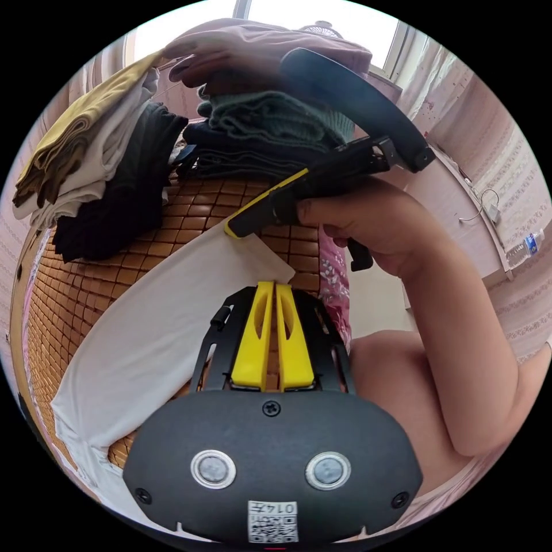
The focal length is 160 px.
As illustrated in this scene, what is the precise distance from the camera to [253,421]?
1.62 inches

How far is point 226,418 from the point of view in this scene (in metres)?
0.04
